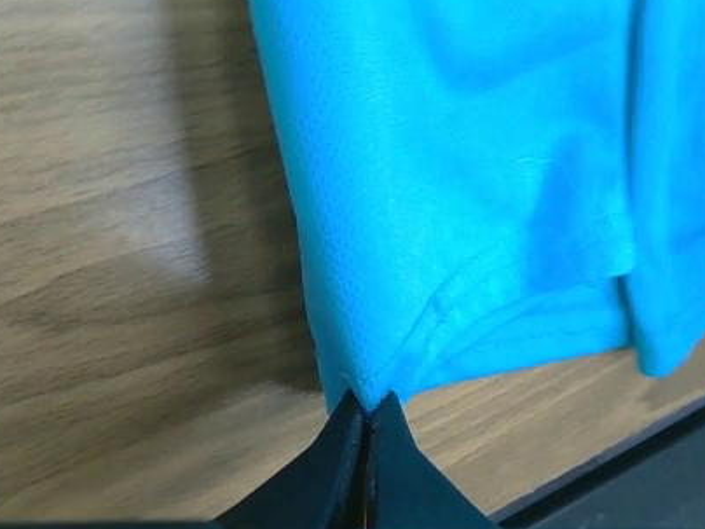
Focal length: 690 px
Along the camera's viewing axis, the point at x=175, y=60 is 14 cm out.
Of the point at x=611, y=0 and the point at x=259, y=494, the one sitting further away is the point at x=611, y=0.
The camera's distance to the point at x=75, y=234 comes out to 14 cm.
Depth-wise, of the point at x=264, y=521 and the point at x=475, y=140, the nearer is the point at x=264, y=521.
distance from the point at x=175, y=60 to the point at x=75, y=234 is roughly 4 cm
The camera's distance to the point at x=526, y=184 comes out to 19 cm.
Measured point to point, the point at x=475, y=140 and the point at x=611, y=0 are 6 cm apart.
